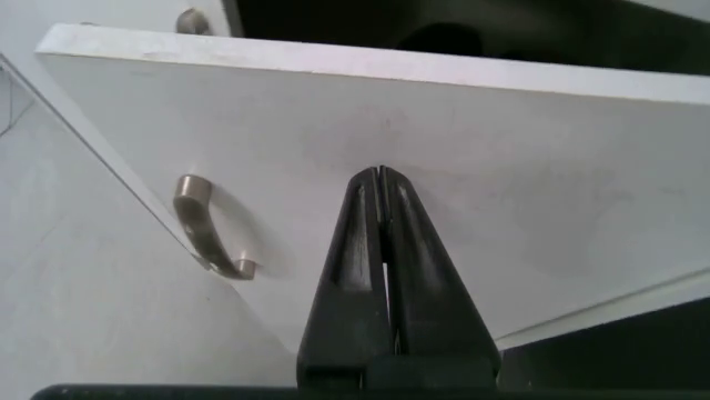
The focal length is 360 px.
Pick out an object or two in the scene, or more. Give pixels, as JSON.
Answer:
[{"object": "ajar door", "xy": [521, 145]}]

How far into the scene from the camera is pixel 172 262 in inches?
35.60

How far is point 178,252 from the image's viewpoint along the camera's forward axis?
918 mm

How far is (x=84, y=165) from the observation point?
3.180ft
